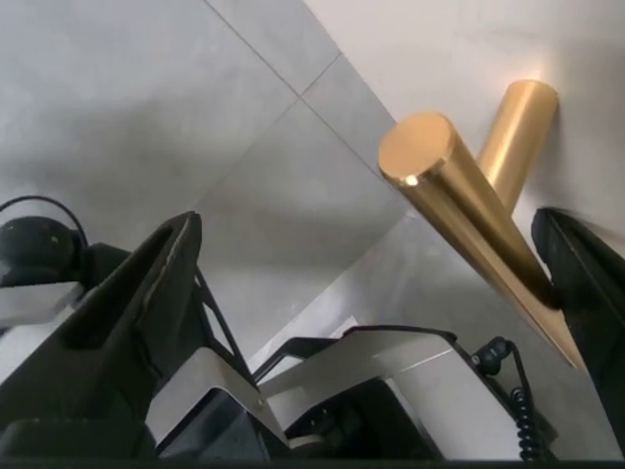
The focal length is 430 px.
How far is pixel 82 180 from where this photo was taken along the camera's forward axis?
24.19 inches

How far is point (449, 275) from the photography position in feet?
2.69

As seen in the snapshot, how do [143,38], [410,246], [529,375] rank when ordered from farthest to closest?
[410,246], [529,375], [143,38]

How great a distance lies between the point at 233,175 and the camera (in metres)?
0.68

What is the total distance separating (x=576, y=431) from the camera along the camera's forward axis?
23.53 inches

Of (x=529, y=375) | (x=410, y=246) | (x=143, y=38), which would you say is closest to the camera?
(x=143, y=38)

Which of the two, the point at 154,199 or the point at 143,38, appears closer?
the point at 143,38

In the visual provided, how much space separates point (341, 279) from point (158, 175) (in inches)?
17.99

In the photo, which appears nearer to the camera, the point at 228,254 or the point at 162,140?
the point at 162,140

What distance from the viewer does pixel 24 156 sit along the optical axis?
1.870 feet

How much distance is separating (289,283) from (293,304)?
7.0cm

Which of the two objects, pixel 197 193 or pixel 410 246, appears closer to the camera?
pixel 197 193

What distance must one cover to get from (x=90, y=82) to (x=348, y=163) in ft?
1.29

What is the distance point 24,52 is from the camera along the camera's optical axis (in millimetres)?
493

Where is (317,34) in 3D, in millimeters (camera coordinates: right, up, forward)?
(7, 269, 571)

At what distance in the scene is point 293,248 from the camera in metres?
0.83

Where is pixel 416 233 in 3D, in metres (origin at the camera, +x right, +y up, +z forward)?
(0.223, 0.001, 0.903)

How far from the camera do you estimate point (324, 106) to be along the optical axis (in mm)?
644

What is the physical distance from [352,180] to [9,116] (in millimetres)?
495

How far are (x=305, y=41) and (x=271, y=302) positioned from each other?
0.55 m

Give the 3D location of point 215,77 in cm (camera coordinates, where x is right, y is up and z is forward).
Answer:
(-12.7, 20.7, 56.9)

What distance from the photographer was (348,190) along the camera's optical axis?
0.78 meters

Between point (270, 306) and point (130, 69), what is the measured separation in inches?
21.66
